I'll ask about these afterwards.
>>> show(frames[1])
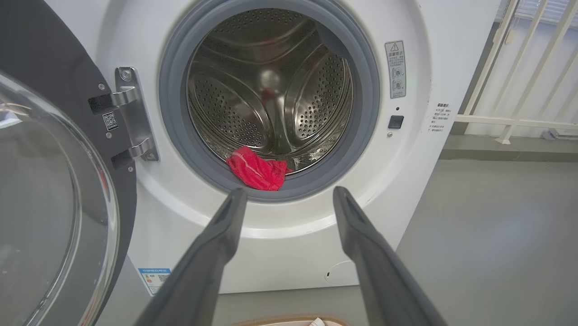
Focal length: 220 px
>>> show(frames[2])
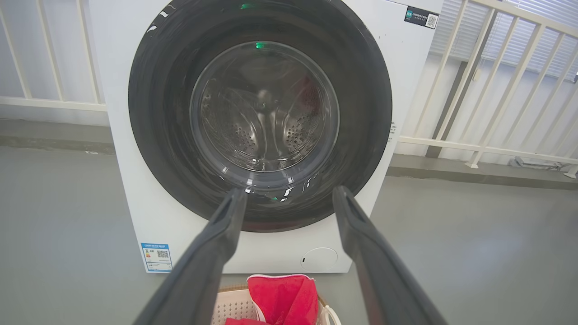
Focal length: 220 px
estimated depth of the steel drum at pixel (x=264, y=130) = 463 mm.
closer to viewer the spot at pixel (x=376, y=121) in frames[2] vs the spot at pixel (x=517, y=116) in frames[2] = The spot at pixel (x=376, y=121) in frames[2].
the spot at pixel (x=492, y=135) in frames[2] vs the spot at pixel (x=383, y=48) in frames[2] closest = The spot at pixel (x=383, y=48) in frames[2].
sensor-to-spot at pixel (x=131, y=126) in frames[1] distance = 288 mm.
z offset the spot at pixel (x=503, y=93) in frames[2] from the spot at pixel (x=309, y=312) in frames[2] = 861 mm.
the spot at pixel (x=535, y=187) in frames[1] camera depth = 958 mm.
